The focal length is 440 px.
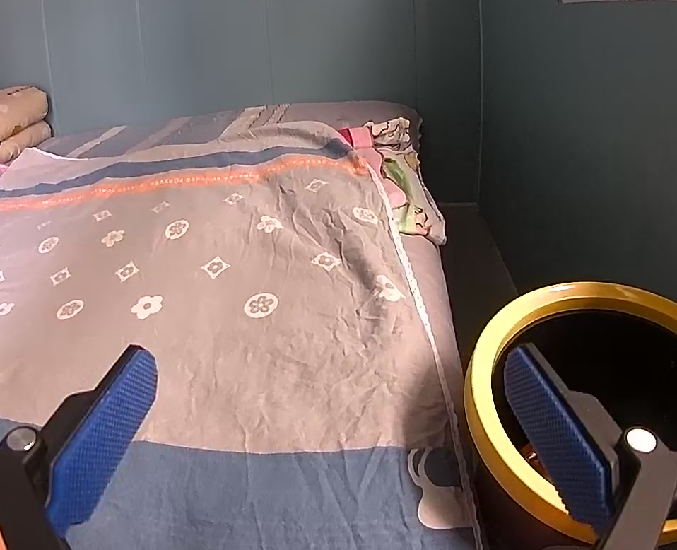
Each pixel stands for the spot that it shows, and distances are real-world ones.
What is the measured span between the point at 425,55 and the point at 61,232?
145.5 cm

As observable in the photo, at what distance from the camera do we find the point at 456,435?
13.85 inches

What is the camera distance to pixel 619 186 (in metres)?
0.638

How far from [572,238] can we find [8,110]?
218.4 cm

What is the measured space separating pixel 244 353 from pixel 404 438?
0.656 ft

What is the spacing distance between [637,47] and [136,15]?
6.254 feet

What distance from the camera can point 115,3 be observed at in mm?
1496

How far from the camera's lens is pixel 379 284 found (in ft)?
1.705

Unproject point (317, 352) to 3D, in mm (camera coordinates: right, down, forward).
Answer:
(-21, 80, 445)

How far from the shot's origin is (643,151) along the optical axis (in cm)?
54.2

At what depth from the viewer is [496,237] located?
1553 millimetres

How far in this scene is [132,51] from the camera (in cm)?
162.3

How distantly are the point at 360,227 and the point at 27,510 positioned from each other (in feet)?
1.944

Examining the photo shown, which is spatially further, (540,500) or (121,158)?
(121,158)

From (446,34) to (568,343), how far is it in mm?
1510

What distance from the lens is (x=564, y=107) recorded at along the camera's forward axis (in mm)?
832

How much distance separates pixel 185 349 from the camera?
470 mm

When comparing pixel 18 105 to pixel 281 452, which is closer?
pixel 281 452

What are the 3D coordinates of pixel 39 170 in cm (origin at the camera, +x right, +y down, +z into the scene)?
(-86.1, -27.6, 100.6)

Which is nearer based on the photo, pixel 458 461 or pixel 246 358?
pixel 458 461

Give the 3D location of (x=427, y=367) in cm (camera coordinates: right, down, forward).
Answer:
(8.9, 9.3, 42.2)

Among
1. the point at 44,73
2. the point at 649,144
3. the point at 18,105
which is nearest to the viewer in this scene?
the point at 649,144

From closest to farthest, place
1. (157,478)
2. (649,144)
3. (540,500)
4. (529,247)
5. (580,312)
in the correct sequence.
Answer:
1. (540,500)
2. (157,478)
3. (580,312)
4. (649,144)
5. (529,247)
